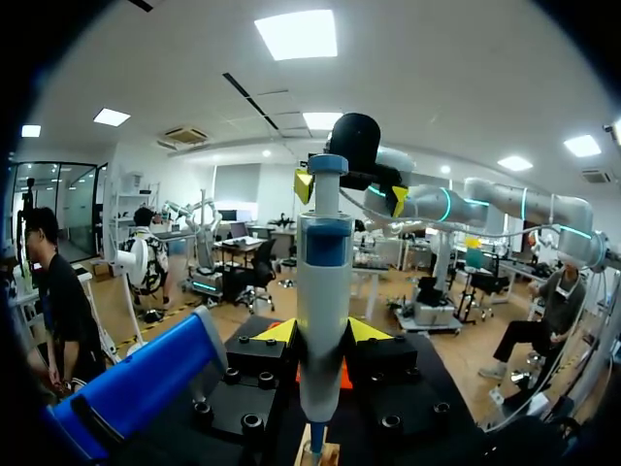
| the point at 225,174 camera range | 5357 mm |
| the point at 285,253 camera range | 4100 mm |
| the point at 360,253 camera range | 1953 mm |
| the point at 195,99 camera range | 1801 mm |
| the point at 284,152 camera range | 4240 mm |
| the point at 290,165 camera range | 5116 mm |
